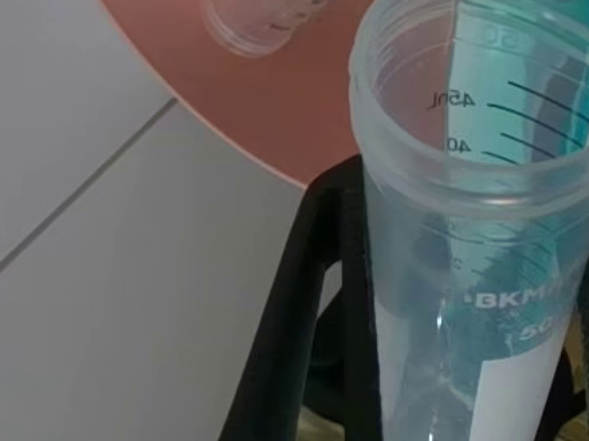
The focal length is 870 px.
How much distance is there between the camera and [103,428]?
0.527 m

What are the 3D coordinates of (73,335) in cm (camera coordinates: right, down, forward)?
(-11.3, 6.0, 46.7)

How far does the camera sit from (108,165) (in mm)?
432

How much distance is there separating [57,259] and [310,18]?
0.204m

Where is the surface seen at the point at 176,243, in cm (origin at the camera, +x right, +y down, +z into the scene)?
(-6.6, 1.3, 50.9)

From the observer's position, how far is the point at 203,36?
0.289 meters

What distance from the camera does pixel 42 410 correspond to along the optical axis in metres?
0.471

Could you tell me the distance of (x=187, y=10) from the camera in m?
0.286

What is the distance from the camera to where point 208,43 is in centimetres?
28.9

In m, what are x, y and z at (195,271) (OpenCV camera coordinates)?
(-0.058, 0.031, 0.538)

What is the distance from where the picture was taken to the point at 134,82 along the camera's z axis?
1.391 feet

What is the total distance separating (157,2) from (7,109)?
112mm

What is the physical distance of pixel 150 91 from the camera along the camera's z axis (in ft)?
1.432

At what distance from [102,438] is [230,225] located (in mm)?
147

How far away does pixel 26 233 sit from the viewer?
407mm
